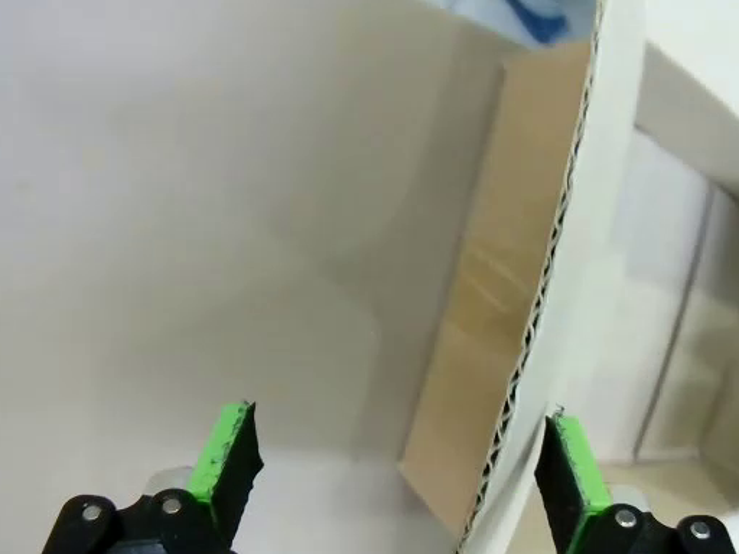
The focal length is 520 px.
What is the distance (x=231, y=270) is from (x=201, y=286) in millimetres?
16

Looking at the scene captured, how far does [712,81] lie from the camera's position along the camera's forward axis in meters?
0.195

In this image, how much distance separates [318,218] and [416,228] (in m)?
0.055

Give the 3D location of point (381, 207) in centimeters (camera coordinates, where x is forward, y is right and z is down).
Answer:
(27.2, 0.6, -3.7)

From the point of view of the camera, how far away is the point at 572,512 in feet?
0.336

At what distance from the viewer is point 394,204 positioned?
0.274 metres

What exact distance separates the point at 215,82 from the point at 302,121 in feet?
0.156

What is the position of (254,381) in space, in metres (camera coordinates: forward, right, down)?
(0.252, -0.058, 0.052)

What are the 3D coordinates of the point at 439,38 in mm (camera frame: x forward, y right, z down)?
(277, 40, -138)

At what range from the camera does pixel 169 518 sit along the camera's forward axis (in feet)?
0.286

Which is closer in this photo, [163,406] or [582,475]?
[582,475]

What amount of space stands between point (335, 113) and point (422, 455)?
187mm

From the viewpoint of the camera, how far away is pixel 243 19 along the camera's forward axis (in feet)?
0.777

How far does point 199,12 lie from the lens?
0.748 feet

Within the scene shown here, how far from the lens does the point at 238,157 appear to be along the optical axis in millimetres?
242

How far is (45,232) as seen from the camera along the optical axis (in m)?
0.208

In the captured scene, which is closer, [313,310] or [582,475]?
[582,475]

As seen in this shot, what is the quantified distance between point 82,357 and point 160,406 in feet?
0.148

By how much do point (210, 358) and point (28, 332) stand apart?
9.1cm

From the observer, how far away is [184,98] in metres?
0.229

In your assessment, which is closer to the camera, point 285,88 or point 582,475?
point 582,475
